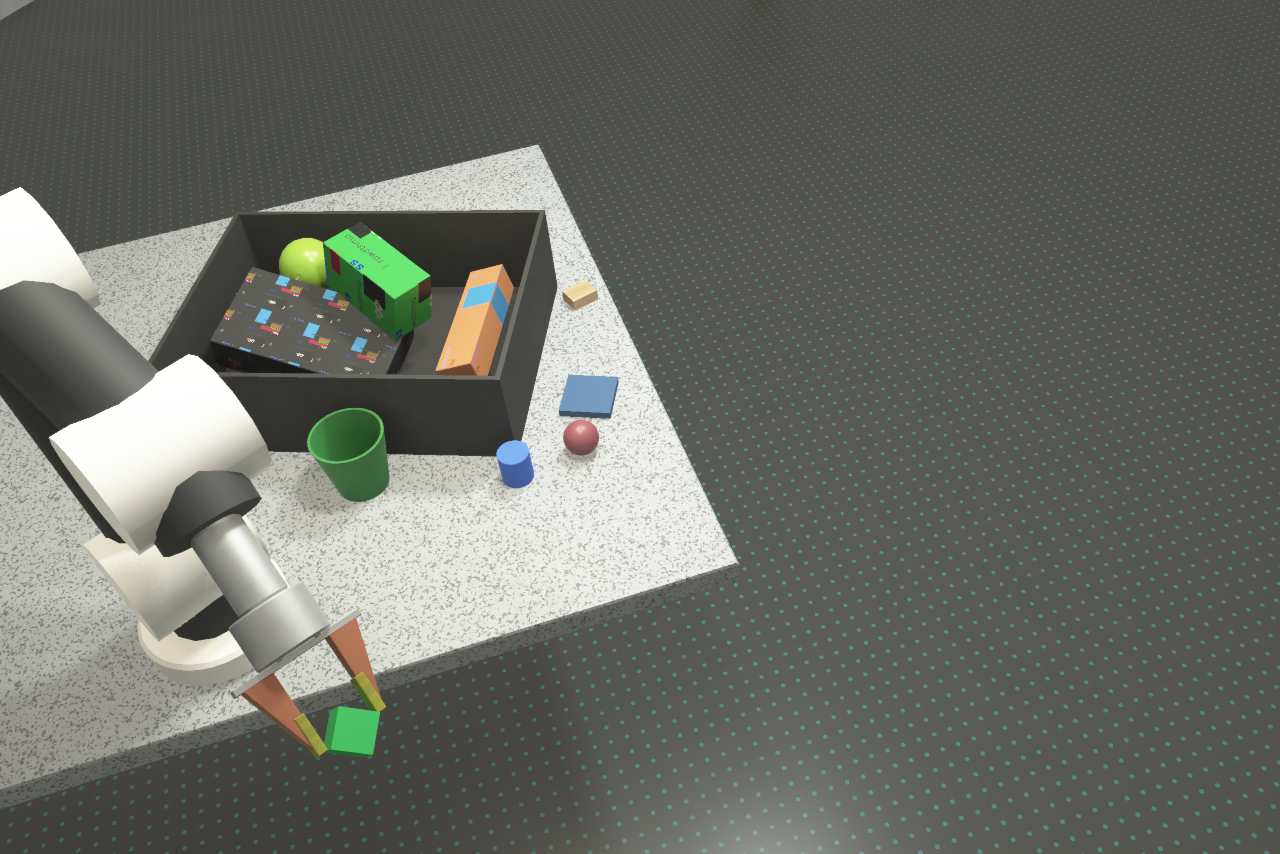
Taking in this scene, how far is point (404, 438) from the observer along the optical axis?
1.23m

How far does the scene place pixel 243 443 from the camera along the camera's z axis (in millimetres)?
850

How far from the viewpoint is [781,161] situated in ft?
9.48

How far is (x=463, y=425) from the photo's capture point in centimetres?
120.2

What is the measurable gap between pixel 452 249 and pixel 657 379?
100.1cm

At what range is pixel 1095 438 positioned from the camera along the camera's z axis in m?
2.15

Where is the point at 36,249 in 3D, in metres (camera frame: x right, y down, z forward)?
(-0.467, -0.137, 0.851)

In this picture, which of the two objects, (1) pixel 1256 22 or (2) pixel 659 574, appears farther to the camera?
(1) pixel 1256 22

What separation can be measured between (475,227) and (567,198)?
1515 mm

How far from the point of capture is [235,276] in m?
1.39

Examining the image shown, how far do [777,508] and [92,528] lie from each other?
48.49 inches

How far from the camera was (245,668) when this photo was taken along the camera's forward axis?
1.05 metres

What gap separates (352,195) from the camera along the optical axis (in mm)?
1620

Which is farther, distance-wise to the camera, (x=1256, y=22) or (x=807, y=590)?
(x=1256, y=22)

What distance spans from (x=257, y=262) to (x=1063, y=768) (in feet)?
4.57

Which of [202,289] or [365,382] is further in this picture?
[202,289]

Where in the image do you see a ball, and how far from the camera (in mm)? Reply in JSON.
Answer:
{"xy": [581, 437], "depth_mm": 1197}

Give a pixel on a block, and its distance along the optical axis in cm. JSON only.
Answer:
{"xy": [580, 295], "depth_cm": 139.6}

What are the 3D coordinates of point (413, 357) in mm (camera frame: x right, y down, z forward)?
(-279, -86, 1356)
